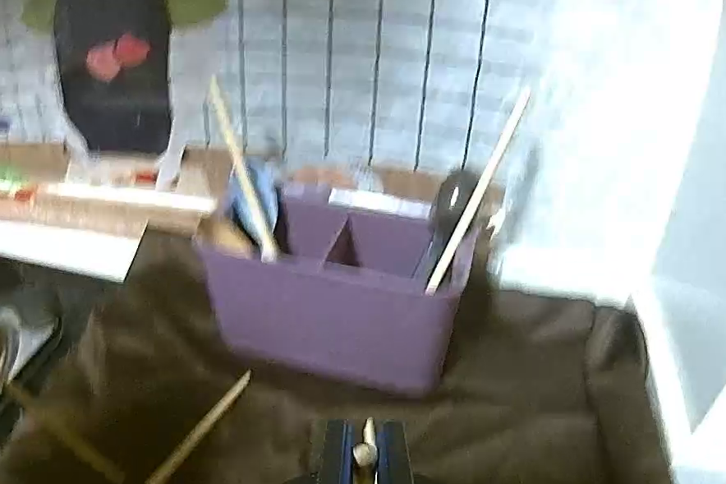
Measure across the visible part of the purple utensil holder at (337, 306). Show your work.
Physical size ≈ 17.8 cm
Edge pixels: (202, 260), (454, 315)
Apparent size = √((454 − 202)² + (315 − 260)²) = 258 px
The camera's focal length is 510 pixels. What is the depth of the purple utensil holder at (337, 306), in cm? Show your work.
Depth = focal length × physical size ÷ apparent size = 510 × 17.8 ÷ 258 = 35.2 cm
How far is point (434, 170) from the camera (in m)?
0.42
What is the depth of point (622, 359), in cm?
34.2
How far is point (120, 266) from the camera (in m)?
0.49
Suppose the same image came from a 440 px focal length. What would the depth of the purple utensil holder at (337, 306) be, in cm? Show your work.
Depth = focal length × physical size ÷ apparent size = 440 × 17.8 ÷ 258 = 30.4 cm
